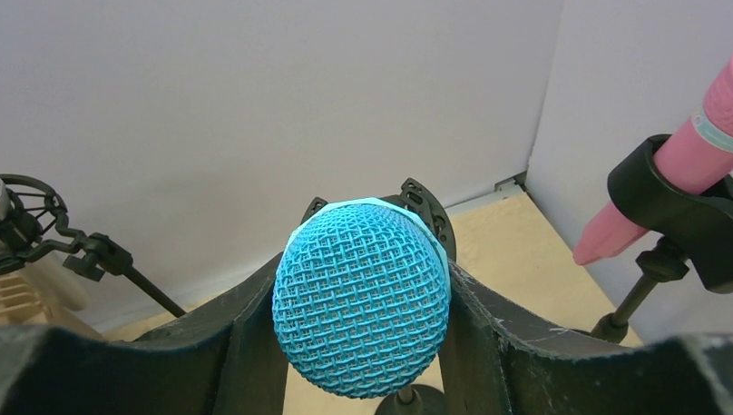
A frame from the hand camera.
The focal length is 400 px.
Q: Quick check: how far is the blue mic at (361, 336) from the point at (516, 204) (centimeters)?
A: 60.4 centimetres
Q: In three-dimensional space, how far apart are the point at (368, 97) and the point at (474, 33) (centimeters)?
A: 14.5 centimetres
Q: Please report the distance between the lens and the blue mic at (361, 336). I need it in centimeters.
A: 9.5 centimetres
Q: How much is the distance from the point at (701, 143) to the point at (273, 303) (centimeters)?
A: 22.9 centimetres
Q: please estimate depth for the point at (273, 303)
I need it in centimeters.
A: 9.9 centimetres
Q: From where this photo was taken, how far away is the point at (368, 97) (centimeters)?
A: 49.0 centimetres
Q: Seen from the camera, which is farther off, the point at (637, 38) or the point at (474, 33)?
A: the point at (474, 33)
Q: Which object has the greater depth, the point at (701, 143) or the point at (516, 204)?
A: the point at (516, 204)
